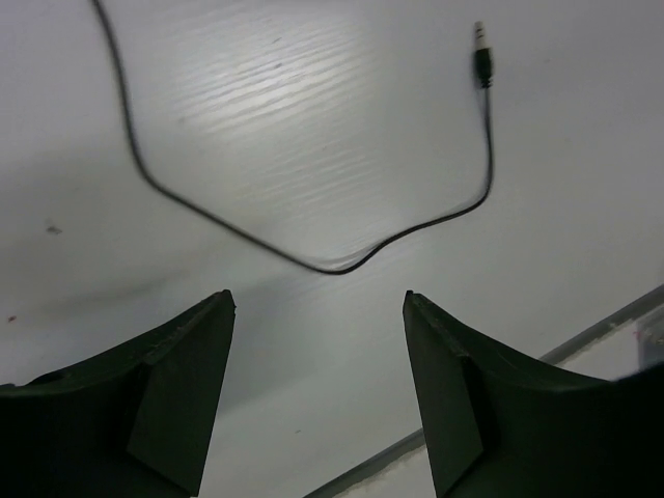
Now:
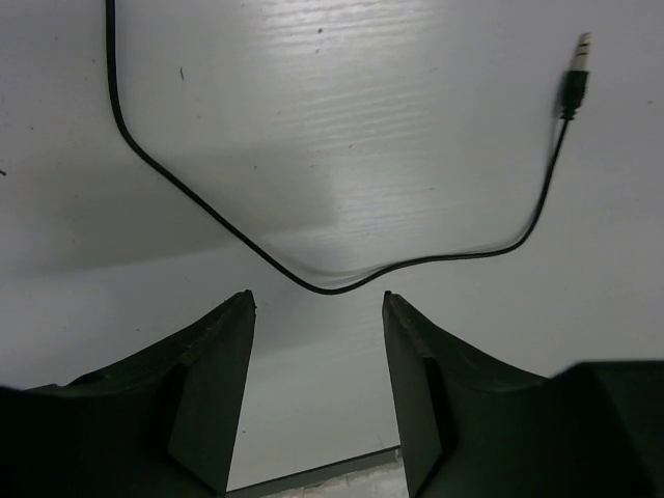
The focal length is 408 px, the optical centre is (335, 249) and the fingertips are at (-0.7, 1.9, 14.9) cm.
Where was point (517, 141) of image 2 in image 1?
[453, 114]
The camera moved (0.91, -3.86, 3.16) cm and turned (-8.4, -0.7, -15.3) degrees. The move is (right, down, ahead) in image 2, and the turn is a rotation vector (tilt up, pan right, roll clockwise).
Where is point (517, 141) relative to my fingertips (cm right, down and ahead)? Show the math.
Match in image 1: (453, 114)
Lens distortion: small
Without the rotation = (453, 114) rotated by (8.4, 0.7, 15.3) degrees = (507, 84)
Parallax in y = 84 - 141 = -57 px
Pixels from centre = 84 - 249 = -165 px
Depth = (focal length * move down - pixels from centre * move ahead) / parallax = (408 * (-3.86) - (-165) * 3.16) / (-57) = (-1574.88 - (-521.4)) / (-57) = -1053.48 / (-57) = 18.5 cm
Right of the camera = (x - centre x) * depth / focal length = (517 - 335) * 18.5 / 408 = 8.3 cm
Down from the camera = (y - centre y) * depth / focal length = (141 - 249) * 18.5 / 408 = -4.9 cm
Offset = (right, down, depth) - fingertips = (8.3, -4.9, 18.5) - (-0.7, 1.9, 14.9) = (9.0, -6.8, 3.6) cm
Between the fingers? no
